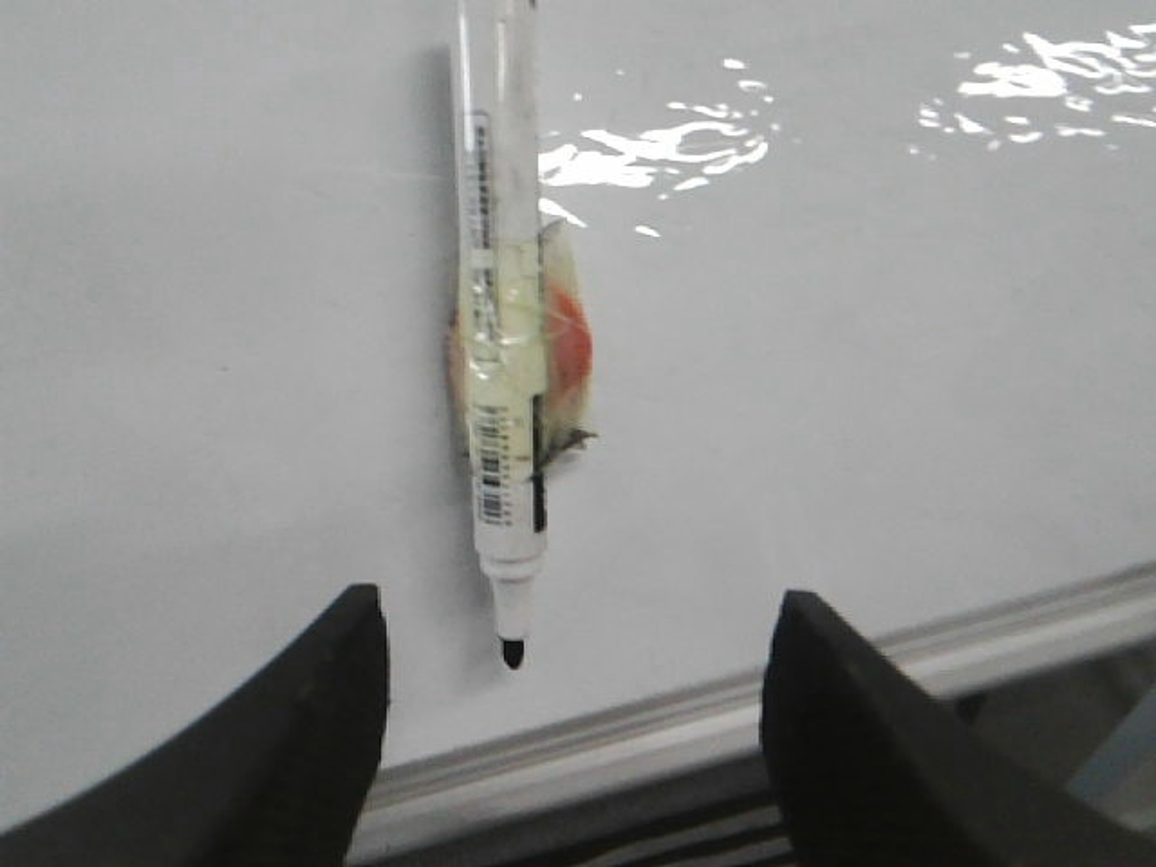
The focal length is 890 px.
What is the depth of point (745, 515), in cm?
21.2
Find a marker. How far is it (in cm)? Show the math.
Position in the image: (499, 253)
Endpoints: (457, 335), (544, 331)
Apparent size = √((544 - 457)² + (335 - 331)²) = 87 px
Real size ≈ 1.7 cm
Depth = focal length × real size / apparent size = 890 × 1.7 / 87 = 17.4 cm
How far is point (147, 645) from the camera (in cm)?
19.3
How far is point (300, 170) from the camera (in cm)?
17.9
